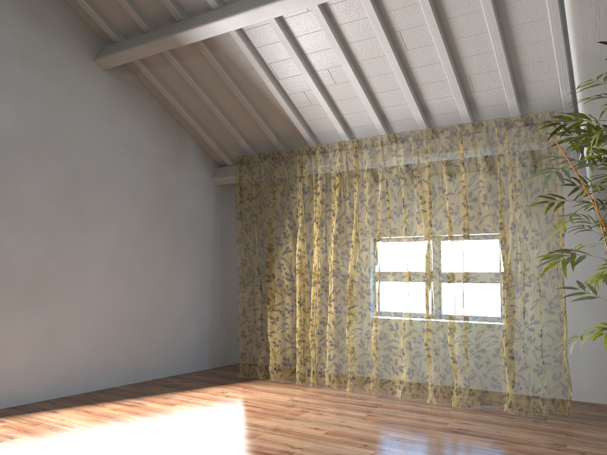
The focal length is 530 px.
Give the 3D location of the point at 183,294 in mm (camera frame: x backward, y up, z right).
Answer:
(-6168, -782, -1408)

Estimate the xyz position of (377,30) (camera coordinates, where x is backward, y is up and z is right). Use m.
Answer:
(-4.33, 1.62, 0.61)

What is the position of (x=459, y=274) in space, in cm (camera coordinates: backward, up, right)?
(-1232, -109, 365)

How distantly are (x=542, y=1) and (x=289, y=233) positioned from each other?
12485mm

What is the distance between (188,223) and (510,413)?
25.1 feet

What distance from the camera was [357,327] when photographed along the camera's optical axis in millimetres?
13986

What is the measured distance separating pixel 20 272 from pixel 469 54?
4.24 meters

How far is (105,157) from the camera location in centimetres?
532

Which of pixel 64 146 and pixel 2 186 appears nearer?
pixel 2 186

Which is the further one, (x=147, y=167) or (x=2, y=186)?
(x=147, y=167)

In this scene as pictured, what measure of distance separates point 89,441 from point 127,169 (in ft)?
9.58

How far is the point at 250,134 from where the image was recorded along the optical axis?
6.08m

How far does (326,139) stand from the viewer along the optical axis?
19.1 feet

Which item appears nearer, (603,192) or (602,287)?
(603,192)

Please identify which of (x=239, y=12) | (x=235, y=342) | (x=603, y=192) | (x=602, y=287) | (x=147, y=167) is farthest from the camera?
(x=235, y=342)

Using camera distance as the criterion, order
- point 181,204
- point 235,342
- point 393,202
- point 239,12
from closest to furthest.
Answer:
point 239,12 → point 181,204 → point 235,342 → point 393,202

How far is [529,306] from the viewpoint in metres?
10.6

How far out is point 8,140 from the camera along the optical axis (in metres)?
4.48

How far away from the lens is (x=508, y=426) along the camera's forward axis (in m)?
4.02

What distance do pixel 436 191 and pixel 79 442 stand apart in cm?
1076

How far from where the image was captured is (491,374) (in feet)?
37.6

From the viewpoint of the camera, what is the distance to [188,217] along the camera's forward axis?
6.29 metres

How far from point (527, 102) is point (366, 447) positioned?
10.6 ft
